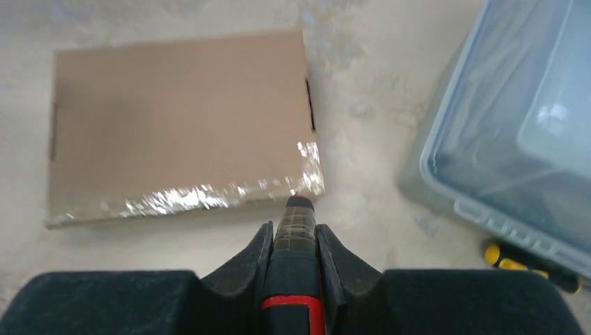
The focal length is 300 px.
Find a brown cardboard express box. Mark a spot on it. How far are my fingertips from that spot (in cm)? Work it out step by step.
Where the fingertips would meet: at (297, 225), depth ~ 14.8 cm
Brown cardboard express box: at (183, 136), depth ~ 29.7 cm
Ahead = object depth - fingertip depth = 29.7 - 14.8 = 14.9 cm
Right of the fingertips ~ -11.4 cm
Down from the fingertips ~ -6.1 cm
Total distance = sqrt(ahead**2 + right**2 + down**2) = sqrt(14.9**2 + (-11.4)**2 + (-6.1)**2) = 19.7 cm
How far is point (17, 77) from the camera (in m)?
0.372
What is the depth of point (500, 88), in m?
0.212
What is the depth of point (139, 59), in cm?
31.3
